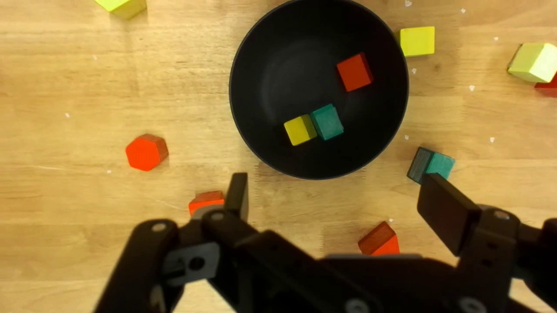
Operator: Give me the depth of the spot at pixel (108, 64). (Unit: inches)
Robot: It's 14.1 inches away.
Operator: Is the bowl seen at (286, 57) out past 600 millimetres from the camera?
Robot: No
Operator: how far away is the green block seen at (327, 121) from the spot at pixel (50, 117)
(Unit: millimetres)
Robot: It's about 318 millimetres.
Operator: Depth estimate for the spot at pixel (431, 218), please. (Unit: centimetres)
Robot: It's roughly 15.0 centimetres from the lens.
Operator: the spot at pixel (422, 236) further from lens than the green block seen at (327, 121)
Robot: Yes
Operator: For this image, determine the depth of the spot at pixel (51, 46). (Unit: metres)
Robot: That's 0.354 metres.
